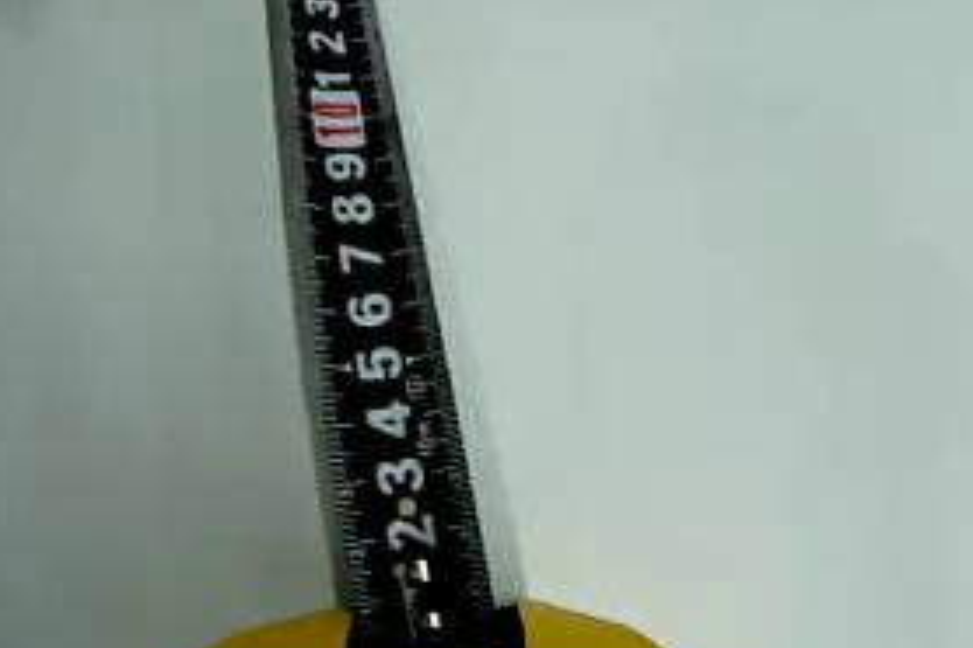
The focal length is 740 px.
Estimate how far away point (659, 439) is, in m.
0.131
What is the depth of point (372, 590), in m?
0.104
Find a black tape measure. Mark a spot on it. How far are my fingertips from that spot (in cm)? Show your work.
Where the fingertips would meet: pixel (462, 574), depth ≈ 12.5 cm
Black tape measure: pixel (393, 450), depth ≈ 11.4 cm
Ahead = object depth - fingertip depth = 11.4 - 12.5 = -1.1 cm
Right of the fingertips ≈ -1.1 cm
Down from the fingertips ≈ -2.8 cm
Distance = √(ahead² + right² + down²) = √((-1.1)² + (-1.1)² + (-2.8)²) = 3.2 cm
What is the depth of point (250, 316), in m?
0.140
